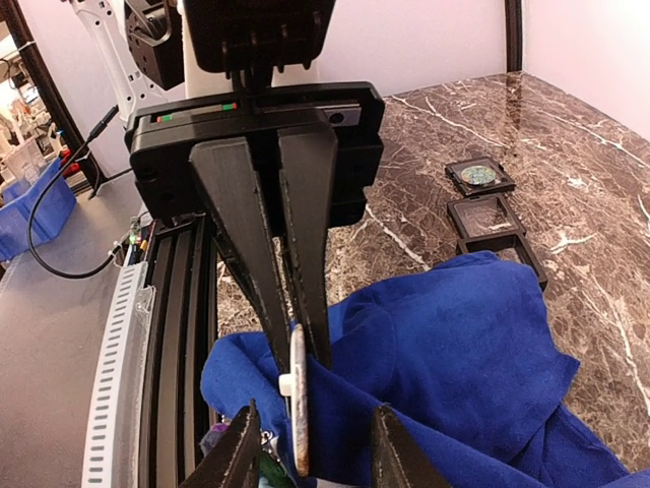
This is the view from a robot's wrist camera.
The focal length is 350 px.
[request] How far to the left or right of where the gripper is pointing is the blue cloth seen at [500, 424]? Round it.
[reply] 4 in right
[request] How far left/right must the TCP travel to sit in line with the small black tray seen at [504, 183]? Round it.
[reply] 9 in right
[request] Estimate the camera's range to the blue cloth. Round it.
[reply] 7 in
[request] Does pointing the jaws straight at the blue cloth require an upward or a downward shift in the gripper camera image?
[reply] Down
[request] For this image, determine the depth of the small black tray seen at [504, 183]. Round it.
[reply] 15 in
